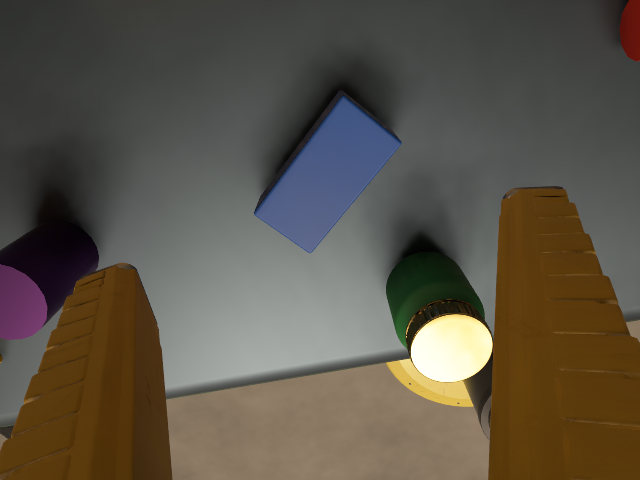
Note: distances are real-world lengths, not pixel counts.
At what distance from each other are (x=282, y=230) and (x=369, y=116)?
96mm

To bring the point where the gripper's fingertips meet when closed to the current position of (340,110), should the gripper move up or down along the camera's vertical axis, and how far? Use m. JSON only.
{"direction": "up", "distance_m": 0.090}

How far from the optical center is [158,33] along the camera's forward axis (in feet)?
1.075

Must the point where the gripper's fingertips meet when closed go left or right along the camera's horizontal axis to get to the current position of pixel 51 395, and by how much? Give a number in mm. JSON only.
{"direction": "left", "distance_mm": 54}

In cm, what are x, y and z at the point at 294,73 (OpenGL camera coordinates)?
(-1.8, 11.5, -33.7)

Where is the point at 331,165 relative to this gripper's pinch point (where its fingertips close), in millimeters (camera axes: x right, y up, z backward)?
(7, 57, -153)

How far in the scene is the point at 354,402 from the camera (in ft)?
4.813

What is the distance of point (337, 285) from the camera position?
0.399 m

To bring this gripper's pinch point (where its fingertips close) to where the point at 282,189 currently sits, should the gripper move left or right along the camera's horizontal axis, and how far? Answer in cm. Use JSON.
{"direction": "left", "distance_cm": 2.5}

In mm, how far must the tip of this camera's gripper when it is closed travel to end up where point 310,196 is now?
165

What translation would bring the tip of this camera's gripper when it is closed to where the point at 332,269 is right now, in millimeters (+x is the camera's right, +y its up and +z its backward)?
(10, -16, -226)

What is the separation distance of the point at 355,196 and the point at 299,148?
0.050 metres

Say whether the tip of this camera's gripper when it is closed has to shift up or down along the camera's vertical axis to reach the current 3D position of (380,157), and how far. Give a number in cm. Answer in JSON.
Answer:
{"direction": "up", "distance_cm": 6.2}

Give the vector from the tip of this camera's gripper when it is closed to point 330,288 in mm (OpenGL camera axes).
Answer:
(8, -32, -232)

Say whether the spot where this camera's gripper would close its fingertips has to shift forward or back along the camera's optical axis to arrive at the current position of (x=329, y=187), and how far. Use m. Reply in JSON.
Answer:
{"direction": "forward", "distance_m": 0.158}

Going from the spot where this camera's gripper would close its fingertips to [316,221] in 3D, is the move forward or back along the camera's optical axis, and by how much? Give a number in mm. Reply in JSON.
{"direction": "forward", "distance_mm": 168}

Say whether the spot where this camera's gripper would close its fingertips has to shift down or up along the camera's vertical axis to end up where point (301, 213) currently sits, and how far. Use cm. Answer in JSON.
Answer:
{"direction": "up", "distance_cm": 2.6}

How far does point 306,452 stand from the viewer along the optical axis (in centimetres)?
154.1

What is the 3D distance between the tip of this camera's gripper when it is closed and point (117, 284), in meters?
0.065

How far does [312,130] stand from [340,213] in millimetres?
59
